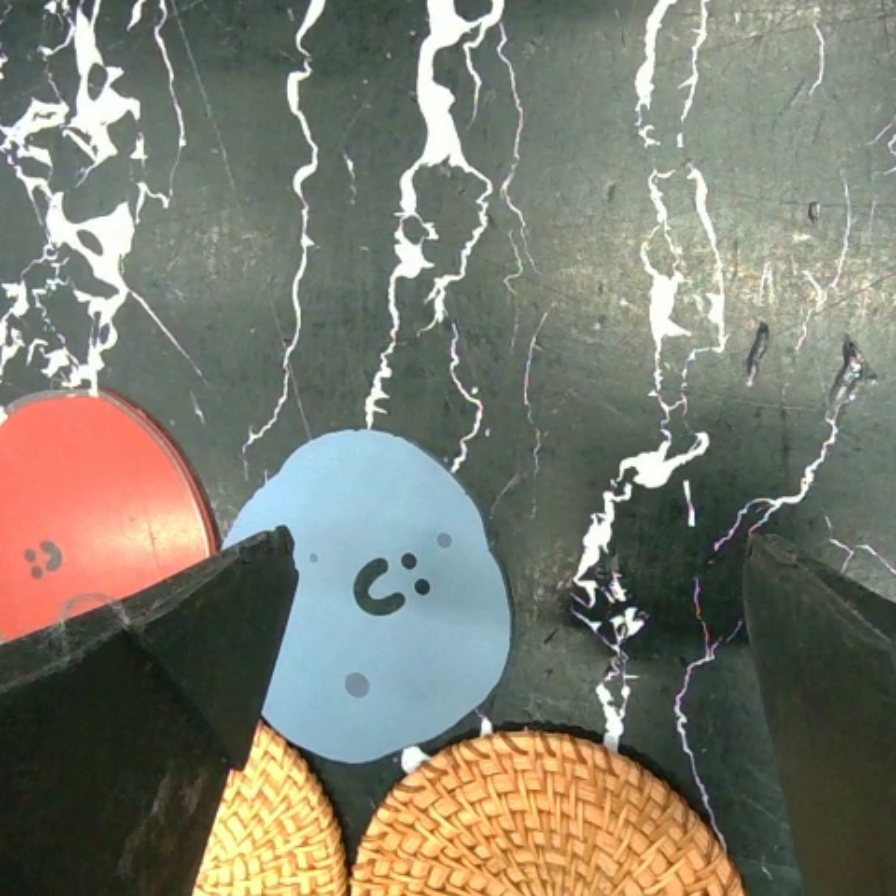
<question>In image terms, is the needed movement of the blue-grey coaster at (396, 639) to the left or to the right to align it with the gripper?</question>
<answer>Right</answer>
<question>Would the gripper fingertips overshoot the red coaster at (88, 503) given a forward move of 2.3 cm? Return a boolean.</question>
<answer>False</answer>
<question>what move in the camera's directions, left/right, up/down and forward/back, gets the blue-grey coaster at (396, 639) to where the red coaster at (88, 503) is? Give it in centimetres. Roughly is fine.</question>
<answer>Left: 9 cm, then up: 3 cm, then forward: 1 cm</answer>
